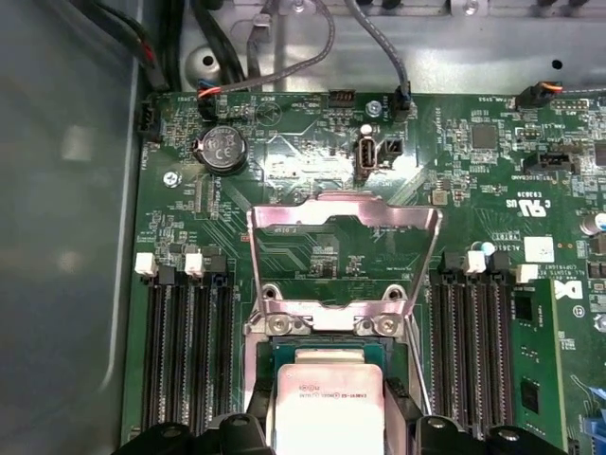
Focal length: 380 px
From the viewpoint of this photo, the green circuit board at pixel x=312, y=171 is 175 mm away.
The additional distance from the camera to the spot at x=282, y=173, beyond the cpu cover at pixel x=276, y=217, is 55 mm.
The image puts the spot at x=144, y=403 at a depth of 160 mm.
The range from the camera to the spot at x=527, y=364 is 148 mm.
